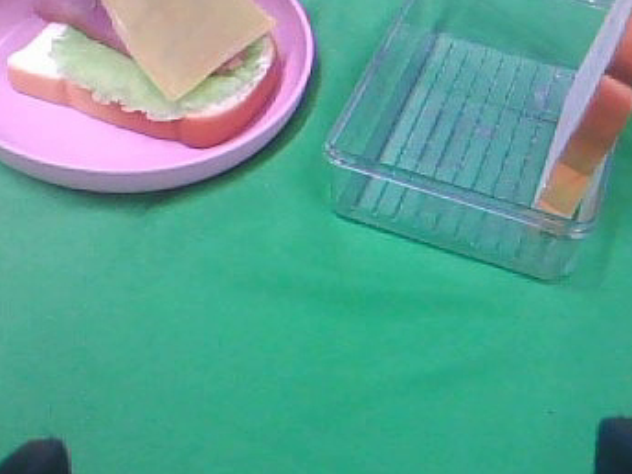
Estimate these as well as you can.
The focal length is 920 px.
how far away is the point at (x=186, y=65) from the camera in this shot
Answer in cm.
The camera is 49.0 cm from the point at (x=186, y=65).

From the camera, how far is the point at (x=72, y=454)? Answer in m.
It's about 0.376 m away.

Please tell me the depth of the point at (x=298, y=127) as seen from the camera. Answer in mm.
Depth: 513 mm.

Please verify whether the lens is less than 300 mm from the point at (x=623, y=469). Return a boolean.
true

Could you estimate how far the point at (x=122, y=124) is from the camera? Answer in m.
The camera is 0.497 m from the point at (x=122, y=124).

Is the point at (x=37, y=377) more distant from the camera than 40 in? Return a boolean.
false

